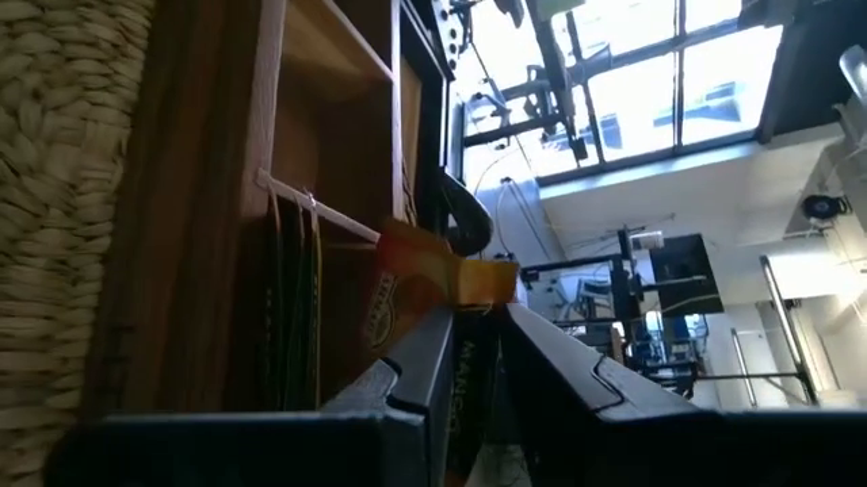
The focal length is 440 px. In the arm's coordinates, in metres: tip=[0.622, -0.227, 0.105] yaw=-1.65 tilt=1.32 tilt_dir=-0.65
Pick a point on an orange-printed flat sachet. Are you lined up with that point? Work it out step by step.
Orange-printed flat sachet: at (436, 276)
Where the gripper would land, going straight down: (483, 321)
Error right in the image ≈ -0.012 m
Error up in the image ≈ 0.009 m
Image right, in the arm's axes = (cos(yaw), sin(yaw)) = (cos(-1.65), sin(-1.65)) = (-0.079, -0.997)
Image up, in the arm's axes = (-sin(yaw), cos(yaw)) = (0.997, -0.079)
Move = error right * image right + error up * image up = -0.012 * (-0.079, -0.997) + 0.009 * (0.997, -0.079) = (0.010, 0.011) m
Target = tip + move = (0.622, -0.227) + (0.010, 0.011) = (0.632, -0.216) m
Length of the move = sqrt(0.010^2 + 0.011^2) = 0.015 m
Lined up (within 0.02 m)? 0.015 < 0.02, so yes
